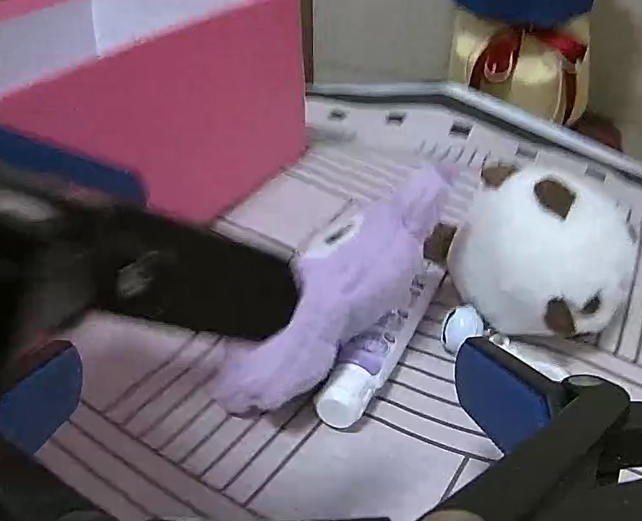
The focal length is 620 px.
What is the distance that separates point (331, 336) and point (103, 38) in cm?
36.0

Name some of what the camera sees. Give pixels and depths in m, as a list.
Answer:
- white plush [539, 253]: 0.225 m
- purple toy [355, 287]: 0.223 m
- white tube [380, 362]: 0.237 m

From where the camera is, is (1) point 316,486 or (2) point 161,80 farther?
(2) point 161,80

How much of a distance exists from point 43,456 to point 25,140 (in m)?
0.128

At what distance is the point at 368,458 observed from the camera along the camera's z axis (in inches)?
8.59

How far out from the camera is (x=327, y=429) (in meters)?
0.230

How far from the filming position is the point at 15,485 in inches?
2.39

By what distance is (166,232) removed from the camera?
9.6 cm

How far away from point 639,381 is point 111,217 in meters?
0.238

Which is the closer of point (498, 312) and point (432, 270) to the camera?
point (498, 312)

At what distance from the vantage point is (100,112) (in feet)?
0.800

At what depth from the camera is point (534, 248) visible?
0.226 m

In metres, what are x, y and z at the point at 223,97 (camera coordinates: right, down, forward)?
(-0.050, -0.084, 0.313)

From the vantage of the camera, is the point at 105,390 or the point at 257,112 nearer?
the point at 105,390

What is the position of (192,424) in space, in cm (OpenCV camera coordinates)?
(-4.8, 6.3, 23.0)

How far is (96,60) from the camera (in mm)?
233

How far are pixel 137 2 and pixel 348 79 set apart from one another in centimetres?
70.4

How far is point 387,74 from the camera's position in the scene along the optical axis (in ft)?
3.432
